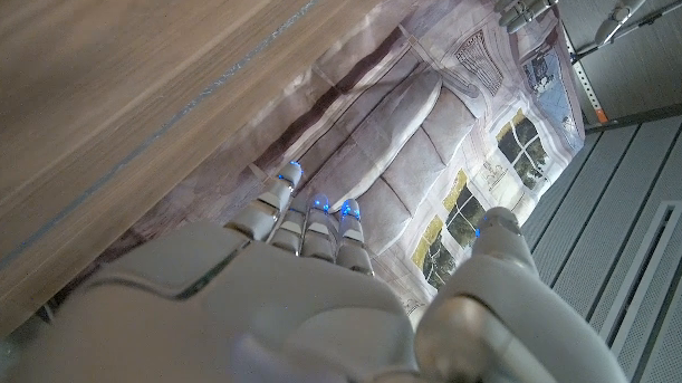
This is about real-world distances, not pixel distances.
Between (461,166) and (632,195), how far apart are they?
1.37m

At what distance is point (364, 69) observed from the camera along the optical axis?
26.36 inches

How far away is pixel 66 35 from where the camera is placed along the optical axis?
153mm

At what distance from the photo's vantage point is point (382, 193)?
2.169ft

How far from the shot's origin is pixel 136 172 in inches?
14.17

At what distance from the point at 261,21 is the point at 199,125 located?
0.605 feet

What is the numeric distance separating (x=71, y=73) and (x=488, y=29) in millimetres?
994

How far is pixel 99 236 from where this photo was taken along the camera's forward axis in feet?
1.43

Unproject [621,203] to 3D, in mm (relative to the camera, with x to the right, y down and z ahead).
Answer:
(1574, 65, 1372)

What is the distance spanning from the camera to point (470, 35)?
0.79 metres

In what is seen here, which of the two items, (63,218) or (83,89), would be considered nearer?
(83,89)

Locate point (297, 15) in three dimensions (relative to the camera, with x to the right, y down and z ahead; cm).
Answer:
(-6.3, -23.4, 36.9)

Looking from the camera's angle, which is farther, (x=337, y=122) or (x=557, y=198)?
(x=557, y=198)

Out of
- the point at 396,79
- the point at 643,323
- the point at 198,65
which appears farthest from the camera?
the point at 643,323

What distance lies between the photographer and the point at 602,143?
1.74 metres

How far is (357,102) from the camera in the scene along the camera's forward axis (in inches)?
25.41

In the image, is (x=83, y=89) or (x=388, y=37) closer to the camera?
(x=83, y=89)

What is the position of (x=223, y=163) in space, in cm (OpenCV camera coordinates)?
(-26.3, -5.7, 56.9)

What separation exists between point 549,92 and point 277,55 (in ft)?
3.29

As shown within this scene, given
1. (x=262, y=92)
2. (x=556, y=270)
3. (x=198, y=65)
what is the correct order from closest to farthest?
(x=198, y=65) → (x=262, y=92) → (x=556, y=270)

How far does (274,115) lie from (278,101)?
0.117ft

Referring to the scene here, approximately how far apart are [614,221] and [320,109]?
67.83 inches

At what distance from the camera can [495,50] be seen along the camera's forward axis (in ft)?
2.69
